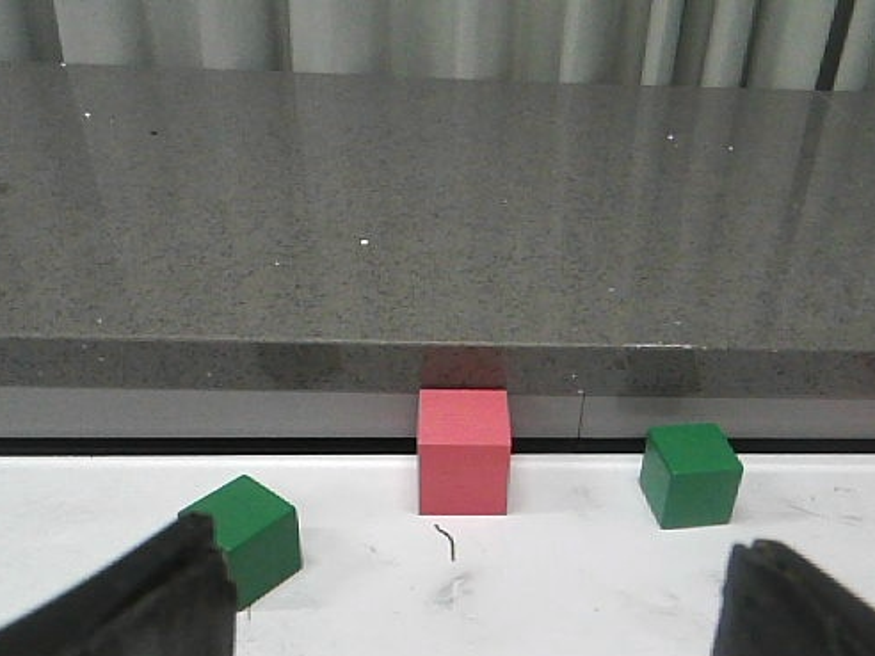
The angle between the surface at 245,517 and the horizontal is 1°.
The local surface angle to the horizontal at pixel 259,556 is 88°.
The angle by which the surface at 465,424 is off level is 1°.
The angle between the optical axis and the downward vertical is 59°.
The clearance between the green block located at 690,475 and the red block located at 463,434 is 9.2 centimetres.
